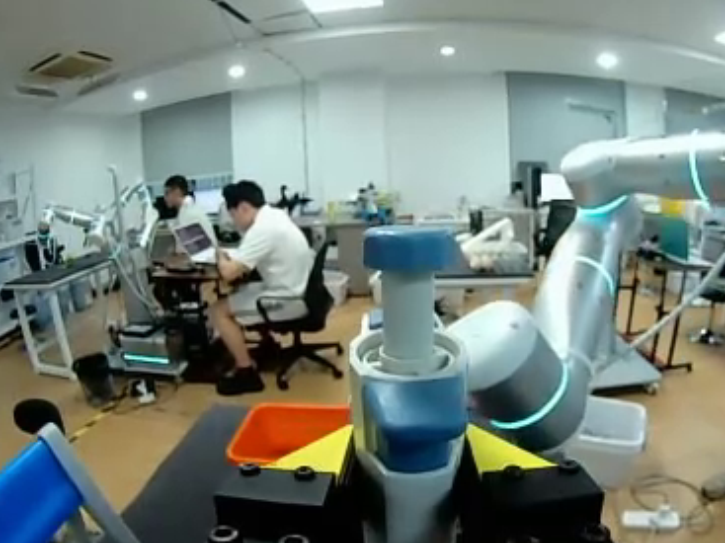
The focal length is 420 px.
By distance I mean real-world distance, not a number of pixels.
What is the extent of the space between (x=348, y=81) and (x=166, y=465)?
4.952 m

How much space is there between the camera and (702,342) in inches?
95.21

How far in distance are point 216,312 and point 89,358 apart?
972mm

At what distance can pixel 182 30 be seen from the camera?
116.32 inches

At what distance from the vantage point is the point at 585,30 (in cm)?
304.4

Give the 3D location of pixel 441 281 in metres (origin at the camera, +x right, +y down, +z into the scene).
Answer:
(0.346, 0.044, 1.817)

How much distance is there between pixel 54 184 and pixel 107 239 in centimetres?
282.5

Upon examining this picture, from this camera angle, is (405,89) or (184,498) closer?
(184,498)

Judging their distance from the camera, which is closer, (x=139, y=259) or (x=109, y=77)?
(x=139, y=259)

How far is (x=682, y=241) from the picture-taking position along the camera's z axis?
6.572 feet

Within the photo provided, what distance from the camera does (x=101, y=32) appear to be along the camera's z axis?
248.9cm

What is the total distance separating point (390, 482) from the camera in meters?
0.082

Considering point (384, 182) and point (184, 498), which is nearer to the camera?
point (184, 498)

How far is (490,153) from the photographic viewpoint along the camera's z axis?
502.8cm

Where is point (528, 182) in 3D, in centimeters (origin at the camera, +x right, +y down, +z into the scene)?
(206.2, -112.5, 489.0)

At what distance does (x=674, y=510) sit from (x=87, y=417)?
9.892ft

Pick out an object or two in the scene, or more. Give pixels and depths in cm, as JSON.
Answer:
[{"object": "pipette", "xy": [411, 510], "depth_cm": 8.2}]

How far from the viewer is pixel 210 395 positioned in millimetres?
2370
